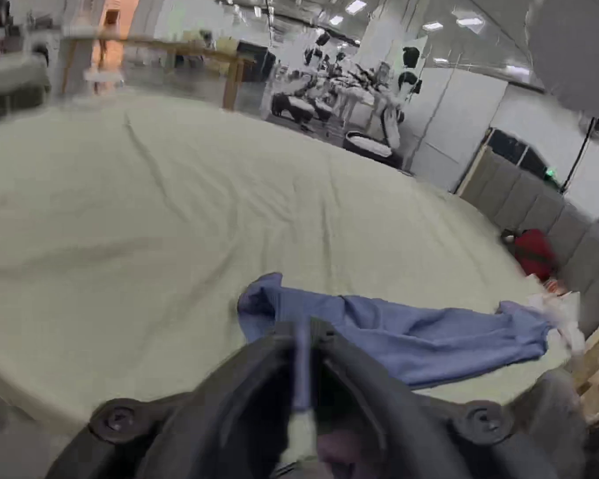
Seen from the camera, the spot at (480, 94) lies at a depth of 218.4 cm.
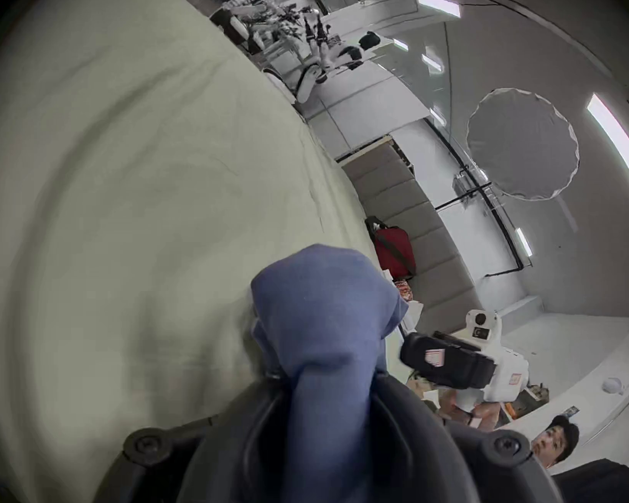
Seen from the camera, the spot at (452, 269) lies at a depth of 85.4 cm.
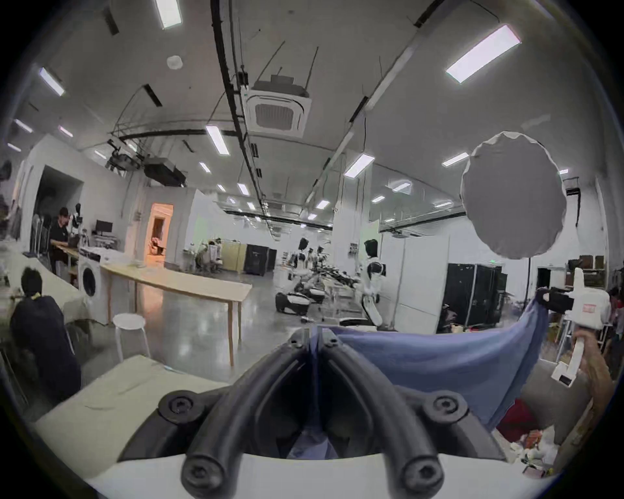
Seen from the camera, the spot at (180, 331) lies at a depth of 193.6 cm.
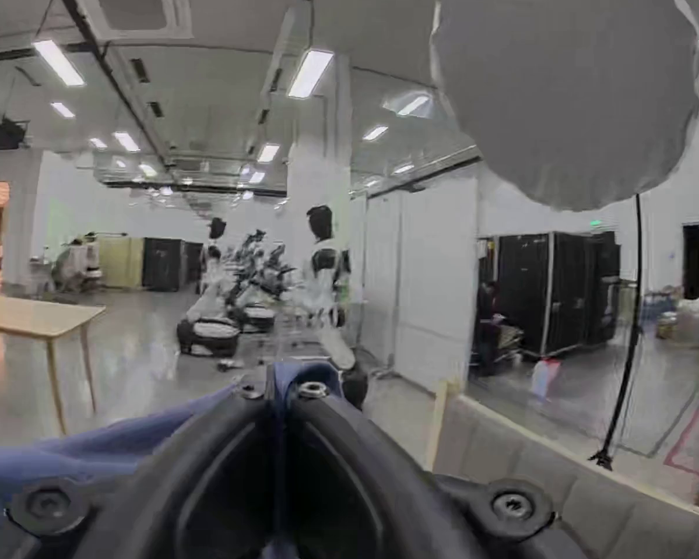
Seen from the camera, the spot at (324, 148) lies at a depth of 573.3 cm.
